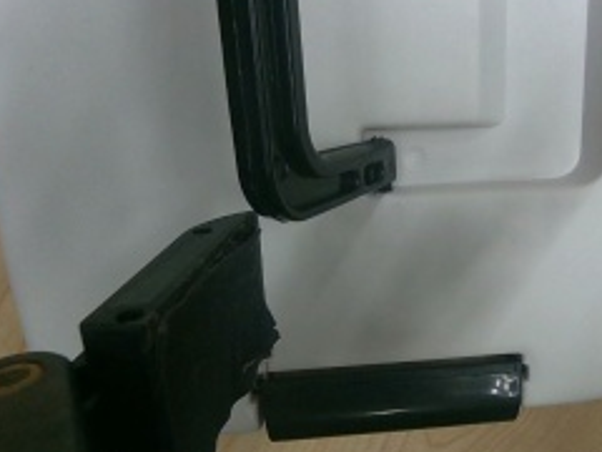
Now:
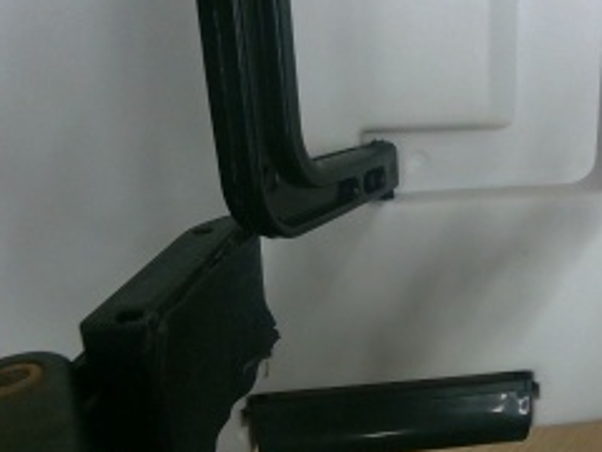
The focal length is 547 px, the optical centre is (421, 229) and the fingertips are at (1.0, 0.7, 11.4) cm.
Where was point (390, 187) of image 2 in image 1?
[388, 180]
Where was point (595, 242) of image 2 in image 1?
[581, 233]
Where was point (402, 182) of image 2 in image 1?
[399, 175]
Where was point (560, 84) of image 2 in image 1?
[546, 85]
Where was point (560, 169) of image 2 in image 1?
[546, 165]
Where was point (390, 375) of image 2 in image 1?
[387, 356]
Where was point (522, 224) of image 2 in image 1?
[513, 216]
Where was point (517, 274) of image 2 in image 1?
[507, 263]
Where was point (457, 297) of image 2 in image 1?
[450, 284]
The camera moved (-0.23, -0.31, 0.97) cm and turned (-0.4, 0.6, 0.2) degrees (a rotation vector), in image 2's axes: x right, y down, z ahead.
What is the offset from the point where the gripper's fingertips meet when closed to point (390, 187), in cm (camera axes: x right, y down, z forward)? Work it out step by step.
Same point in image 1: (388, 180)
Lens distortion: small
Corrected for the turn = (388, 180) rotated by (0.4, -0.6, -0.2) degrees = (382, 176)
Disparity in y = 176 - 187 = -11 px
Pixels from centre = 176 - 229 = -53 px
Depth = (focal length * move down - pixels from centre * move ahead) / disparity = (547 * (-0.31) - (-53) * 0.97) / (-11) = (-169.57 - (-51.41)) / (-11) = -118.16 / (-11) = 10.7 cm
Right of the camera = (x - centre x) * depth / focal length = (390 - 421) * 10.7 / 547 = -0.6 cm
Down from the camera = (y - centre y) * depth / focal length = (187 - 229) * 10.7 / 547 = -0.8 cm
From the fingertips = (right, down, depth) - fingertips = (-0.6, -0.8, 10.7) - (1.0, 0.7, 11.4) = (-1.6, -1.5, -0.7) cm
Between the fingers? maybe
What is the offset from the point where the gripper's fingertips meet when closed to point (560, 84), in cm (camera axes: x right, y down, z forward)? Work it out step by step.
Same point in image 1: (546, 85)
Lens distortion: small
Corrected for the turn = (546, 85) rotated by (0.4, -0.6, -0.2) degrees = (540, 81)
Disparity in x = 540 - 560 = -20 px
Pixels from centre = 540 - 421 = 119 px
Depth = (focal length * move right - pixels from centre * move ahead) / disparity = (547 * (-0.23) - 119 * 0.97) / (-20) = (-125.81 - 115.43) / (-20) = -241.24 / (-20) = 12.1 cm
Right of the camera = (x - centre x) * depth / focal length = (560 - 421) * 12.1 / 547 = 3.1 cm
Down from the camera = (y - centre y) * depth / focal length = (84 - 229) * 12.1 / 547 = -3.2 cm
From the fingertips = (right, down, depth) - fingertips = (3.1, -3.2, 12.1) - (1.0, 0.7, 11.4) = (2.1, -3.9, 0.7) cm
Between the fingers? no
